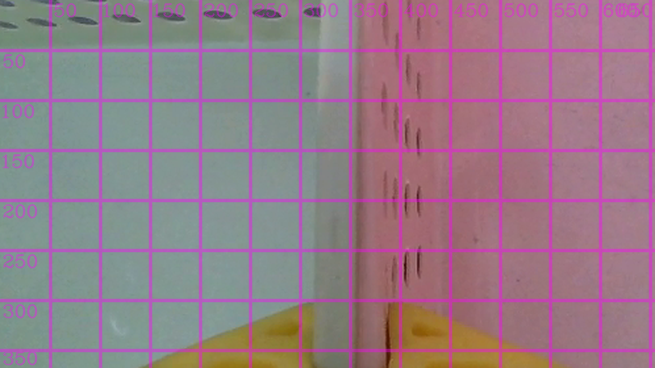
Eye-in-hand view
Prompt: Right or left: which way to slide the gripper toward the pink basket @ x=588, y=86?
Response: The pink basket @ x=588, y=86 is positioned to the gripper's right.

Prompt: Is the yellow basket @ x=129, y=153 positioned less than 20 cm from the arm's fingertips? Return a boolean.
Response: True

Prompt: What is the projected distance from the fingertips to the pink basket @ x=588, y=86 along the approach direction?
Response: The approach depth from the fingertips to the pink basket @ x=588, y=86 is about 6.9 cm.

